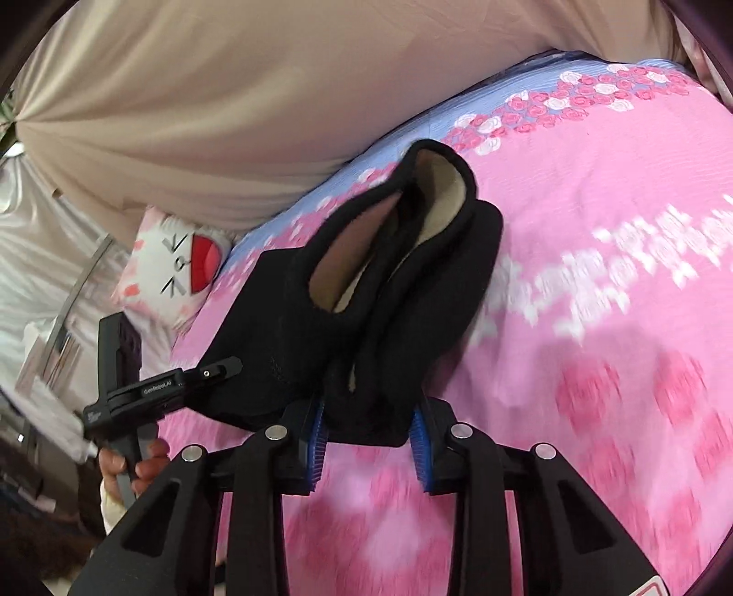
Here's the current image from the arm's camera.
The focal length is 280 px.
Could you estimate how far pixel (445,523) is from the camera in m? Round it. 0.12 m
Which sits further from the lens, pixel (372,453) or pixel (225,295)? Pixel (225,295)
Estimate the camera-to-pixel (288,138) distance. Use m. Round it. 0.42 m
